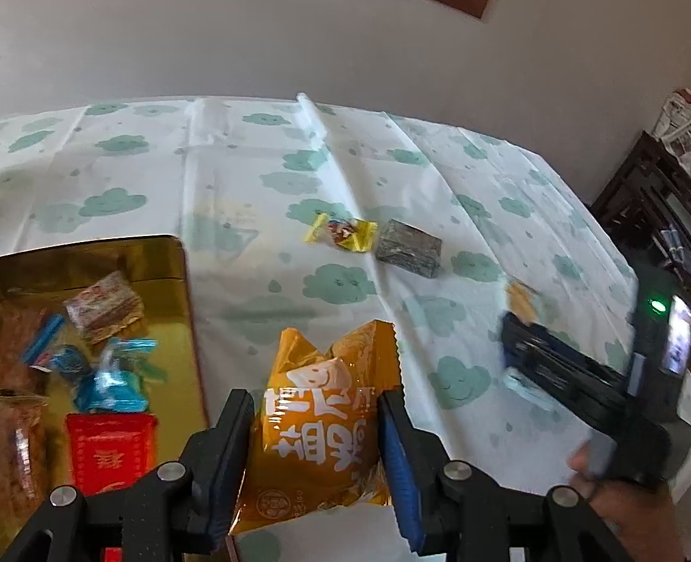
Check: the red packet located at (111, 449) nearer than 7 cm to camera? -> No.
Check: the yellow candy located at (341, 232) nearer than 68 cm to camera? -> Yes.
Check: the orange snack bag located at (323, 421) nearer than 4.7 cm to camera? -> No.
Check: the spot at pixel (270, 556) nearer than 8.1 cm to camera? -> No.
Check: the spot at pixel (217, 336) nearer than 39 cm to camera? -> Yes.
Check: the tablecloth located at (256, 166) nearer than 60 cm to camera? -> Yes.
